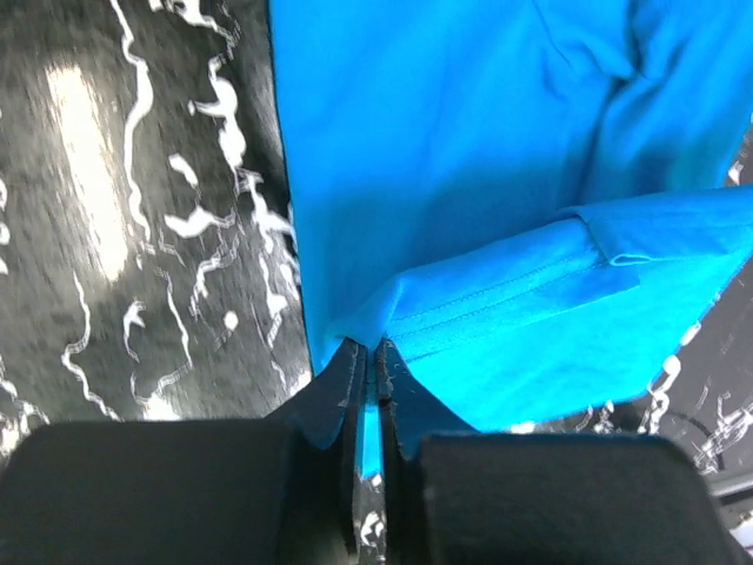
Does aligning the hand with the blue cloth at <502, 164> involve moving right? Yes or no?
yes

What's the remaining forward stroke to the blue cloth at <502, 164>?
8.5 centimeters

